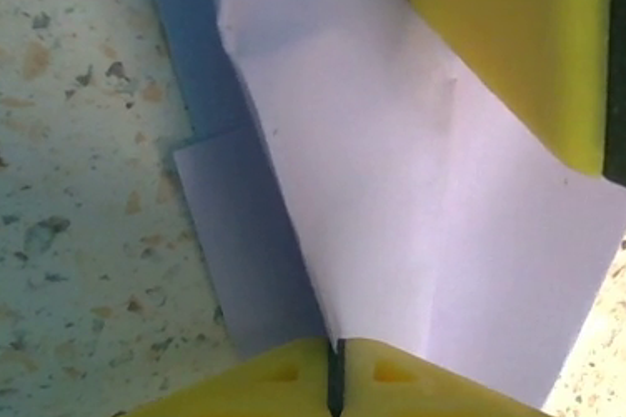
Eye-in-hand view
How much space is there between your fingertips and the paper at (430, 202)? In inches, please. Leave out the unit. 1.2
